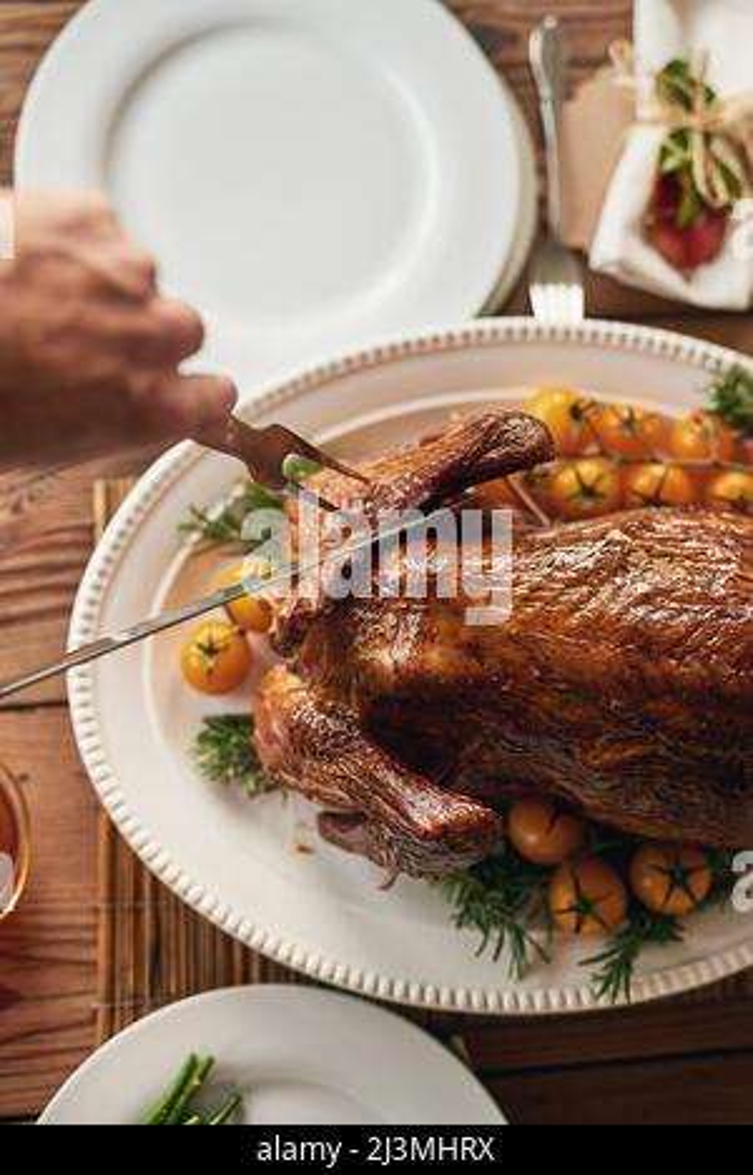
The small white dish at (282, 1063) — depth? Report lengths in m. Use a full sentence.
The small white dish at (282, 1063) has a depth from the camera of 1.27 m.
Where along the depth axis is the bamboo placemat at (154, 915), counting from the camera? Report lengths in m. Use a full sentence.
From the viewpoint of this photo, the bamboo placemat at (154, 915) is 1.29 m away.
Would you say the rosemary sprig at (500, 910) or pixel (33, 234) is farther from the camera? Use a full sentence.
Checking the rosemary sprig at (500, 910) against pixel (33, 234), the farther from the camera turns out to be the rosemary sprig at (500, 910).
What's the camera's distance to pixel (668, 804)? Report lengths in m. Use a full sentence.
The range from the camera to pixel (668, 804) is 1.14 m.
Depth to the silverware at (553, 249), please. Report lengths in m. Use a full sentence.
Relative to the camera, the silverware at (553, 249) sits at a depth of 1.34 m.
the depth at the yellow cherry tomato at (671, 877)? Report lengths in m. Use a full sentence.
The distance between the lens and the yellow cherry tomato at (671, 877) is 1.23 m.
Tell me how far it is between the silverware at (553, 249) and the rosemary sprig at (500, 910). Report lengths in m. Use a full sentence.
The actual distance between the silverware at (553, 249) and the rosemary sprig at (500, 910) is close to 0.39 m.
